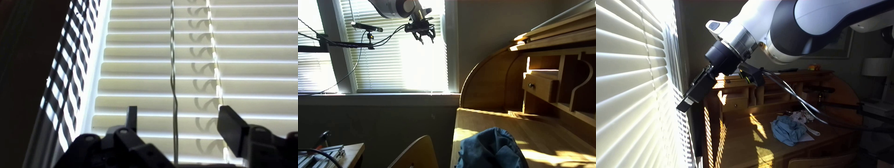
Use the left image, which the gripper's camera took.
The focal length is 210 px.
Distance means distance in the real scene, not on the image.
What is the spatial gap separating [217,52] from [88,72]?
149mm

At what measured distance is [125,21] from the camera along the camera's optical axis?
0.282m

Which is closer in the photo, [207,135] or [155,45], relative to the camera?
[207,135]

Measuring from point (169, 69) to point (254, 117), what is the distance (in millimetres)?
98

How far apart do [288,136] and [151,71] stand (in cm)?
15.1

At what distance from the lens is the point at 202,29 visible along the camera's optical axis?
0.268 meters

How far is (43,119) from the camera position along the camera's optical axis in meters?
0.182

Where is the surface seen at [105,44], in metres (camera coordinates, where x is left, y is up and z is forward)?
(0.054, 0.049, 0.267)

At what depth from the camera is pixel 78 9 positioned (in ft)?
0.844

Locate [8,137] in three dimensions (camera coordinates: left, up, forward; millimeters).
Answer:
(117, -44, 172)

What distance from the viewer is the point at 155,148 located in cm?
9.8

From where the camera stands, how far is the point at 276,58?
243mm

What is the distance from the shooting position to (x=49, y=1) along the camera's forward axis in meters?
0.252

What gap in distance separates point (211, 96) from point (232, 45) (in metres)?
0.072

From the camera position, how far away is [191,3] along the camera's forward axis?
291mm

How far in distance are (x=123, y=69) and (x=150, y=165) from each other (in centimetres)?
17.1

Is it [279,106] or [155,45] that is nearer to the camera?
[279,106]

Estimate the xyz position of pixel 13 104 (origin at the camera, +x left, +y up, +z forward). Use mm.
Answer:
(121, -18, 186)

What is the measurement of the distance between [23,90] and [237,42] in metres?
0.235

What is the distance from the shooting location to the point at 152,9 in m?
0.290
